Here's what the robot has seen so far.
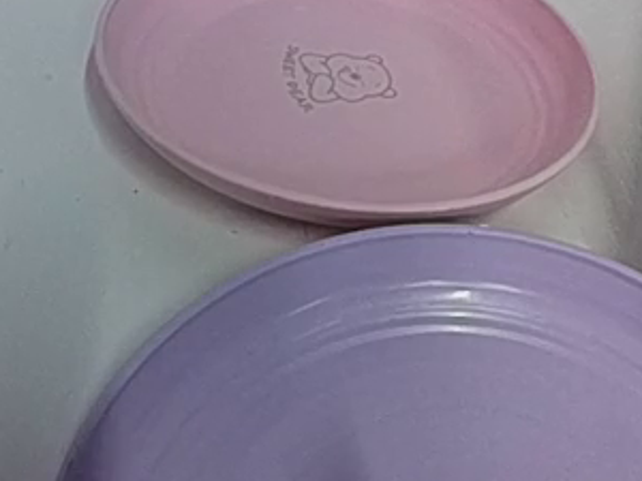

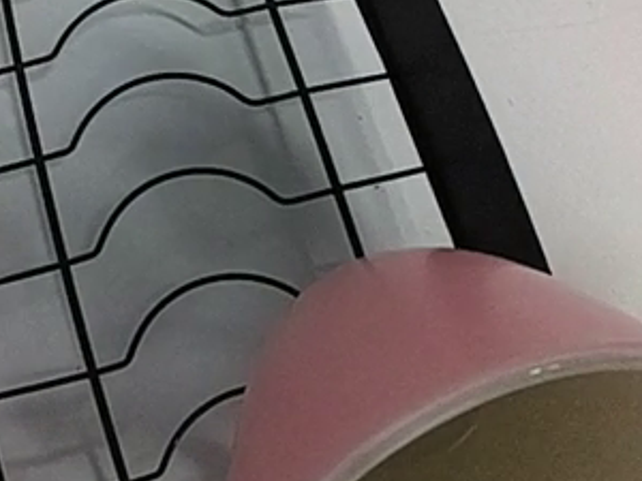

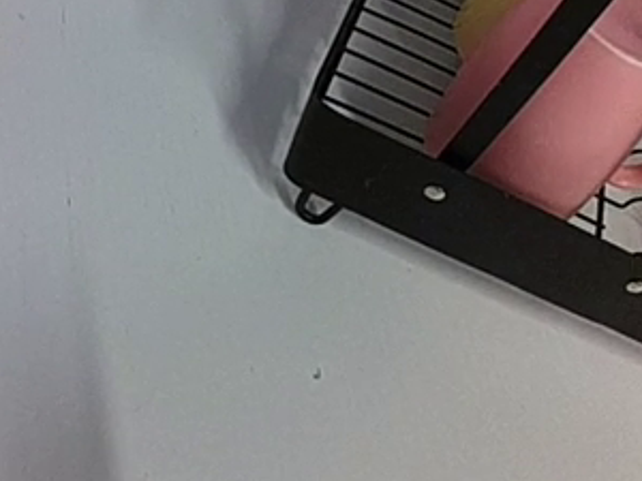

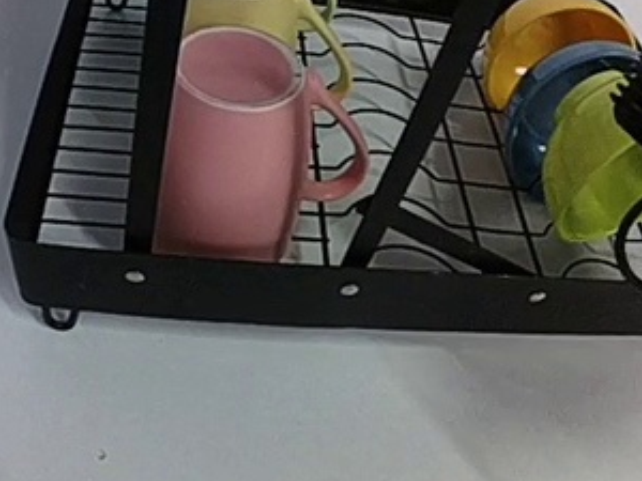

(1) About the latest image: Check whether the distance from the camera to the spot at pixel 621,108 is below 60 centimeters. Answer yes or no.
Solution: yes
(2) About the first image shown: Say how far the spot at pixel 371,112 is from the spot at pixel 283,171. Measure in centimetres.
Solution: They're about 5.0 centimeters apart.
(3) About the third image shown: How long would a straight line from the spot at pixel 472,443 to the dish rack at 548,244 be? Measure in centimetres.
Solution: Straight line: 8.7 centimeters.
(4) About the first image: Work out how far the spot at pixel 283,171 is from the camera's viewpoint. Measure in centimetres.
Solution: Approximately 25.4 centimeters.
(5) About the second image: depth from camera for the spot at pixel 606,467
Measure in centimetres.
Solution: Approximately 12.7 centimeters.
